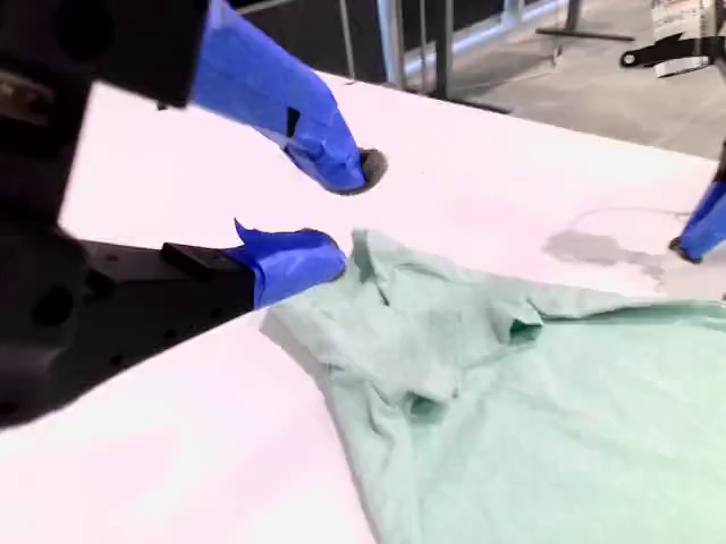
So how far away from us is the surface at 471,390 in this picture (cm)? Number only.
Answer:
18.1
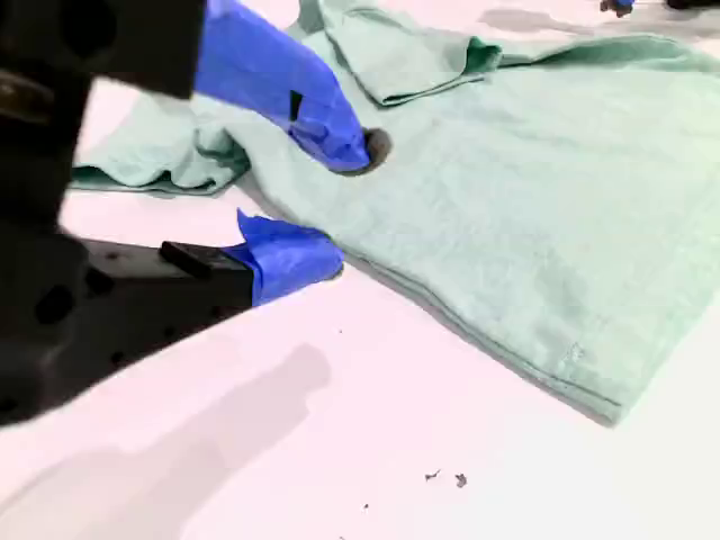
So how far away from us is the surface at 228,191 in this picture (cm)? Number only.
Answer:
18.4
